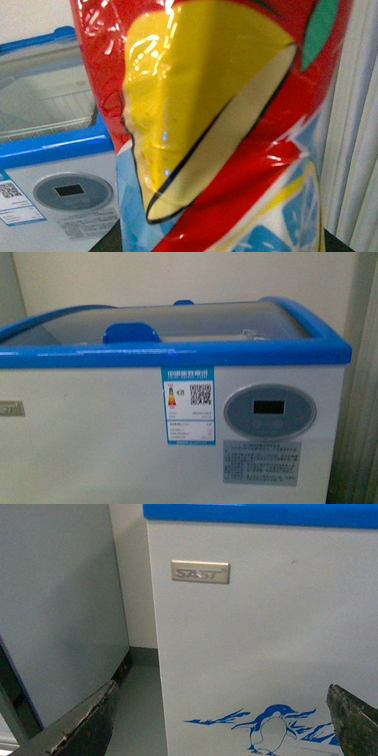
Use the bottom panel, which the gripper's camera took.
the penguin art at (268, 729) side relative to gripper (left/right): Right
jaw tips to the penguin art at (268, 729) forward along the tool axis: 21.8 centimeters
